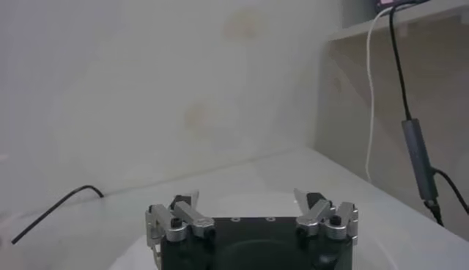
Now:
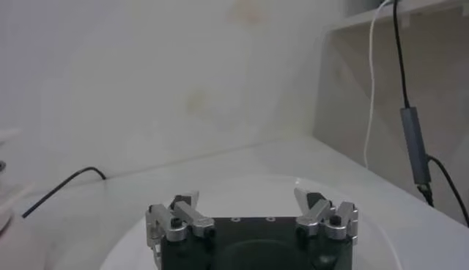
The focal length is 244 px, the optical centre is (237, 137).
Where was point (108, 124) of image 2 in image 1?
[105, 141]
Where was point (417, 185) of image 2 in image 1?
[423, 201]
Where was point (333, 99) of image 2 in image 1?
[333, 110]
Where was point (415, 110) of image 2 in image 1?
[417, 122]
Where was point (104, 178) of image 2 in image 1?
[101, 196]
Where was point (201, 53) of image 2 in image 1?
[197, 68]
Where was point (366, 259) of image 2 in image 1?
out of view
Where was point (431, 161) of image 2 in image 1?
[437, 174]
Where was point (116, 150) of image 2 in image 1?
[113, 167]
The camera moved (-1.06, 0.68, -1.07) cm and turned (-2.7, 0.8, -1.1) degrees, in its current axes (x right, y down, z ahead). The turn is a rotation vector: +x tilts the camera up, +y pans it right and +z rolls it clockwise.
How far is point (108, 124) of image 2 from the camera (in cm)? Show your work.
Same point in image 1: (105, 141)
Lens distortion: small
With the camera's turn undone = (105, 141) rotated by (2.7, -0.8, 1.1) degrees = (101, 127)
Shift in x = 101 - 108 = -7 px, too small to triangulate
Depth by eye ≈ 53.1 cm
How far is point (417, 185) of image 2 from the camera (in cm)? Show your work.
Same point in image 1: (423, 201)
Lens distortion: small
With the camera's turn undone = (423, 201) rotated by (2.7, -0.8, 1.1) degrees = (414, 192)
Shift in y = 192 - 185 = 7 px, too small to triangulate
Depth by eye ≈ 37.0 cm
